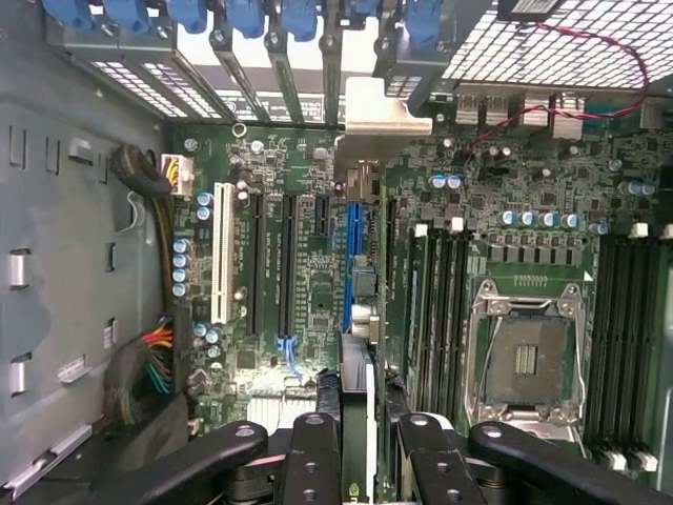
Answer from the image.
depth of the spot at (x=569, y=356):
27 cm
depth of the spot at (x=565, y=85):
22 cm
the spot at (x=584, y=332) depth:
27 cm
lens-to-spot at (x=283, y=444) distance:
10 cm
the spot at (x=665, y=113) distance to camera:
27 cm
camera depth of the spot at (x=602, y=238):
26 cm
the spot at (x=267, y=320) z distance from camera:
27 cm
